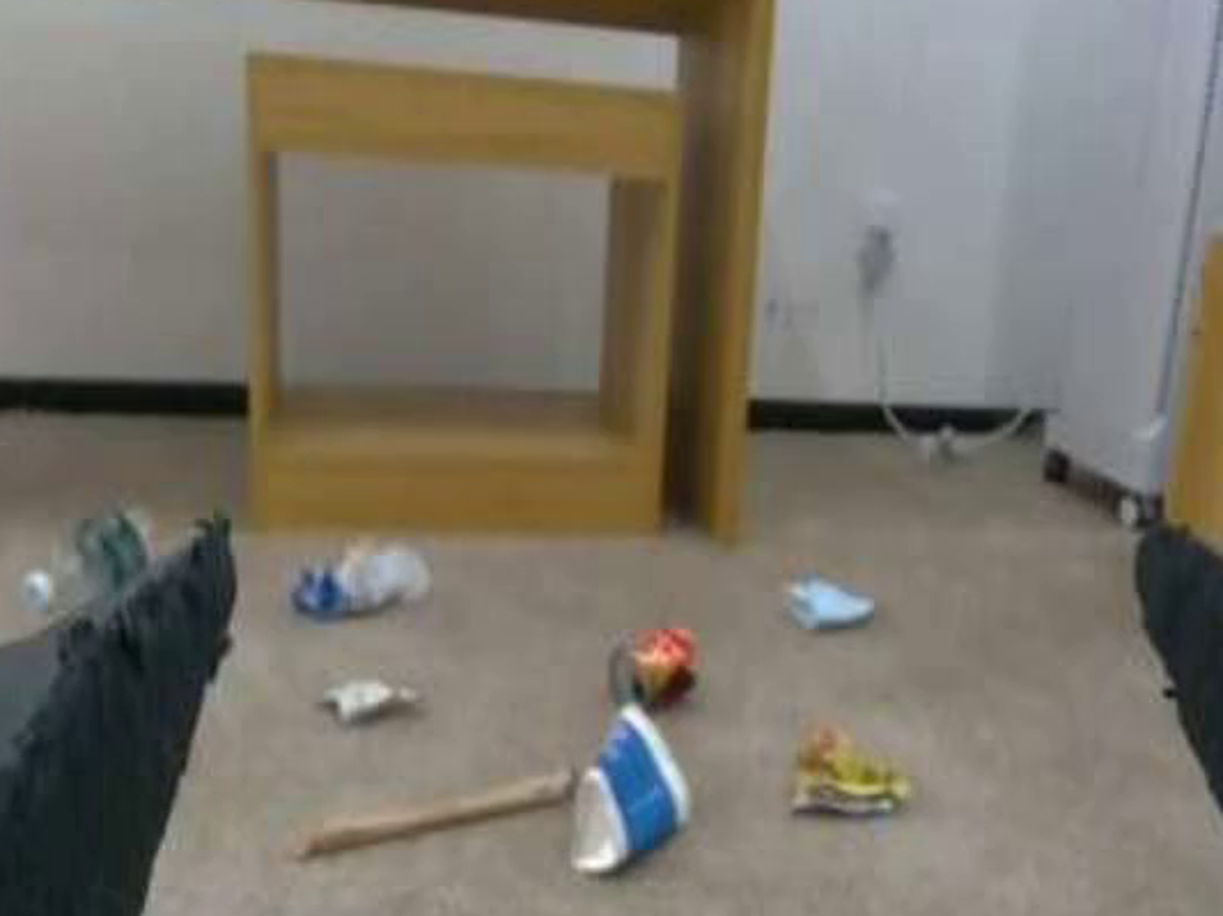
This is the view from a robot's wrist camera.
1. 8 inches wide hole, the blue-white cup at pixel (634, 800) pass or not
Yes.
